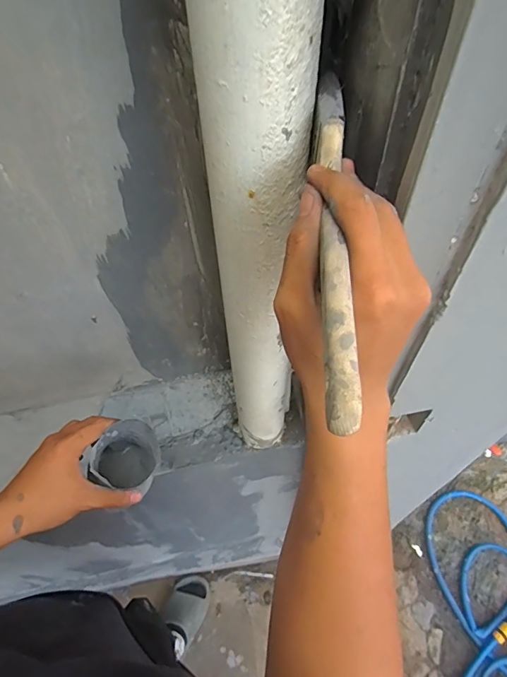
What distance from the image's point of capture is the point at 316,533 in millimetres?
274

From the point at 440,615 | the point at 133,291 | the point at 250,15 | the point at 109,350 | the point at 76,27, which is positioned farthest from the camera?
the point at 440,615

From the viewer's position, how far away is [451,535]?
139.1 cm

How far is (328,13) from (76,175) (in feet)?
0.895

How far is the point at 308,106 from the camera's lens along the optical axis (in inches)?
10.15

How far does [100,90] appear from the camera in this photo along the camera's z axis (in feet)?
1.151

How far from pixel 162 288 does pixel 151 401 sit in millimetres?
267

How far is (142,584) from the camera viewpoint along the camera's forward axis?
1.289 metres

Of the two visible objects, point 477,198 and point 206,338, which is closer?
point 477,198

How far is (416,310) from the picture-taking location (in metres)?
0.219

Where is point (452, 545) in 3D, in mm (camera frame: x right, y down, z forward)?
(641, 666, 1375)

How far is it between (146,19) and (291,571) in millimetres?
416

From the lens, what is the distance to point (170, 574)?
130.1cm

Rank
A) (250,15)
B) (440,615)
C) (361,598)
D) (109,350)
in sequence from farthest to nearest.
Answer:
(440,615) → (109,350) → (361,598) → (250,15)

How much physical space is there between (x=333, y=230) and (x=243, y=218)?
10.9cm

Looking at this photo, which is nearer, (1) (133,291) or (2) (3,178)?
(2) (3,178)

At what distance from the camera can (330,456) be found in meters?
0.264

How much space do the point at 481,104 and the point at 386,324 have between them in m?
0.109

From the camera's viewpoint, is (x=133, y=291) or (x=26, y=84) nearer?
(x=26, y=84)

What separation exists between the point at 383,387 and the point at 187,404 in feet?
1.760

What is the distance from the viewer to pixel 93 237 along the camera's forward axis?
469mm

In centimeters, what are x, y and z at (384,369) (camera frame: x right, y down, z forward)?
(7.5, 1.8, 24.4)

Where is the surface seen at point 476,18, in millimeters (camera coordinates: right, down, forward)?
(88, -127, 168)
